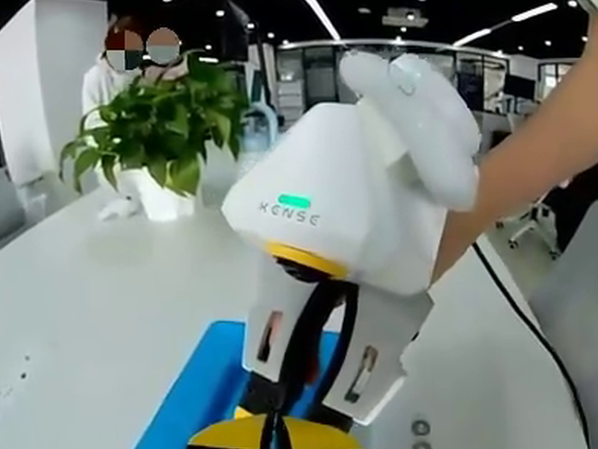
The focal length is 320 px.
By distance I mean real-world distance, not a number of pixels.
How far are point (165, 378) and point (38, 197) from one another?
7.199 feet

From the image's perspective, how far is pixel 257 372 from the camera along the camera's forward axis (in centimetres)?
15.2

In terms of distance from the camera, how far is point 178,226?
611mm

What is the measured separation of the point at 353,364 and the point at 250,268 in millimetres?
327

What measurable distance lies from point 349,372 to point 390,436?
12.8 cm

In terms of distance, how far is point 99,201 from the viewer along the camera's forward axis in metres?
0.862

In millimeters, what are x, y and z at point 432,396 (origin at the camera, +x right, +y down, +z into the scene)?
(120, 146, 233)

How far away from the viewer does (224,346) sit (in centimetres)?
26.5

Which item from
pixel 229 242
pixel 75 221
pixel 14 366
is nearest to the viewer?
pixel 14 366

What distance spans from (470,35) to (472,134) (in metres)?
6.272

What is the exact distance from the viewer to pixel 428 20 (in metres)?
4.188

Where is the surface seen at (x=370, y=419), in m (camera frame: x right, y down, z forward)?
(0.036, 0.091, 0.129)

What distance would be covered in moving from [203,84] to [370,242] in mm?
602

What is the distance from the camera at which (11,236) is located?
1572 mm

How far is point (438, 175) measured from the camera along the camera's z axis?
0.294 ft

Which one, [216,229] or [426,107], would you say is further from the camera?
[216,229]

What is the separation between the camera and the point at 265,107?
691mm

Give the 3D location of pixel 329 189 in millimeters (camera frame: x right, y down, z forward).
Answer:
(9, -10, 93)

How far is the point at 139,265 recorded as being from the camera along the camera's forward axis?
0.478 m

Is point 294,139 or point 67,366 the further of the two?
point 67,366

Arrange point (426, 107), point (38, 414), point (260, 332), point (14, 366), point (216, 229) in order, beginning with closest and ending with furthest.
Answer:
point (426, 107) < point (260, 332) < point (38, 414) < point (14, 366) < point (216, 229)

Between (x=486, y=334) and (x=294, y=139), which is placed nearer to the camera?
(x=294, y=139)

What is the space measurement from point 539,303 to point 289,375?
0.350 metres
